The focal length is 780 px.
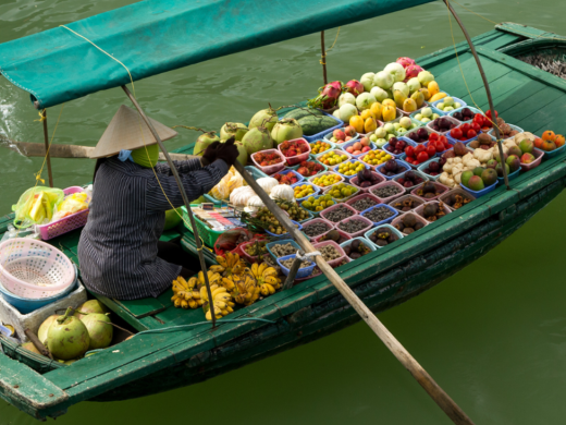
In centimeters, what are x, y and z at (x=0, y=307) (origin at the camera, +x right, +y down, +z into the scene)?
(-188, 63, 552)

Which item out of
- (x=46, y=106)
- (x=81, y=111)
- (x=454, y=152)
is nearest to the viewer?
(x=46, y=106)

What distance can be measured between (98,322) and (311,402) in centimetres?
169

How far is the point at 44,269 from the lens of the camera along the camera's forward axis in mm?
5845

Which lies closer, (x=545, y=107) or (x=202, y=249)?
(x=202, y=249)

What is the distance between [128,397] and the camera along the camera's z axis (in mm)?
5310

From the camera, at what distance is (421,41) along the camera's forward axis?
9654mm

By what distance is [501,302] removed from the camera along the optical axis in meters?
6.55

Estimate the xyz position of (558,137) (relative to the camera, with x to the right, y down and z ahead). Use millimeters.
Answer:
(2311, -623, 6364)

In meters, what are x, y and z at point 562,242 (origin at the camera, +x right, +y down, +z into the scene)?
(2.58, 0.28, 7.06)

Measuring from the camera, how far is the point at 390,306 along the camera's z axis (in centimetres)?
611

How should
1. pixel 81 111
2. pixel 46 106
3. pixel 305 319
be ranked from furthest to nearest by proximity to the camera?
pixel 81 111 → pixel 305 319 → pixel 46 106

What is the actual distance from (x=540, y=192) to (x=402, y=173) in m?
1.16

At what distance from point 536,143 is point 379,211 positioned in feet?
5.09

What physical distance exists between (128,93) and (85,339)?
1629 mm

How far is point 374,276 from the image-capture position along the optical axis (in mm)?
5625

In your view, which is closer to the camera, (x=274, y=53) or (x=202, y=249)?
(x=202, y=249)

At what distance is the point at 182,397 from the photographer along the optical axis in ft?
19.7

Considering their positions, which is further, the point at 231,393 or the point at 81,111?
the point at 81,111

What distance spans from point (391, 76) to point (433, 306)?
7.49 ft

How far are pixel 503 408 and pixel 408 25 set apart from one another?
5.75 meters

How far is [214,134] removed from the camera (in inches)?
269

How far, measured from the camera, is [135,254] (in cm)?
543
